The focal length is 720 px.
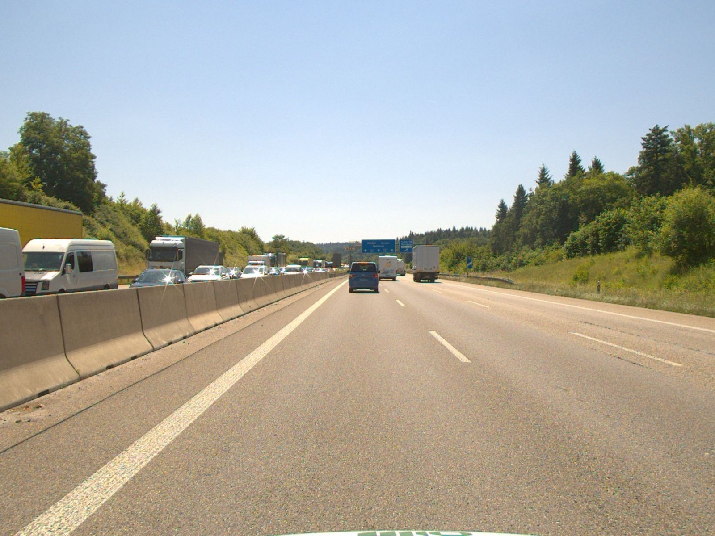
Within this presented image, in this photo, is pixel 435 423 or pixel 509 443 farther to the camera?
pixel 435 423

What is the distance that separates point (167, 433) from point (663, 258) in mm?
43077

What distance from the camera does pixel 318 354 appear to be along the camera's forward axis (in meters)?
12.6

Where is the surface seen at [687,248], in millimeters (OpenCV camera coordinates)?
(18740, -1072, 40557)

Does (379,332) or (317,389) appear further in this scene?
(379,332)

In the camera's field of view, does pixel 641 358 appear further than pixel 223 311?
No

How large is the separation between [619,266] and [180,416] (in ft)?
149

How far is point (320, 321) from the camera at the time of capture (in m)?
20.6

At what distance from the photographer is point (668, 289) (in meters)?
36.5

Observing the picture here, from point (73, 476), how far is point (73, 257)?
26.9 meters

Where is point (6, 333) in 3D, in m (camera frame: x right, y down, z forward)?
(-4.01, 0.71, 8.35)

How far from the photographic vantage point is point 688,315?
24.4 m

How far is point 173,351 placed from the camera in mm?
13203

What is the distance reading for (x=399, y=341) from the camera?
15.3 metres

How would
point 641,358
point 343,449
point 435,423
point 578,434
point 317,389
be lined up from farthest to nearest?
point 641,358 → point 317,389 → point 435,423 → point 578,434 → point 343,449

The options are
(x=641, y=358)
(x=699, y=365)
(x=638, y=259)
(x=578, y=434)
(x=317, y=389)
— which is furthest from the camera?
(x=638, y=259)

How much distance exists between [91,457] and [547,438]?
3880 millimetres

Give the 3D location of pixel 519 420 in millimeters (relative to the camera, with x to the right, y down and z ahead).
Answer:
(1625, 1465, 7224)

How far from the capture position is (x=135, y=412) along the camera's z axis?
761cm

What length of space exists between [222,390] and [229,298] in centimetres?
1343

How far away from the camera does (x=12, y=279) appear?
1968 cm

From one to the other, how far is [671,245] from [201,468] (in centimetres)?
3876

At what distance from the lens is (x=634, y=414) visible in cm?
774
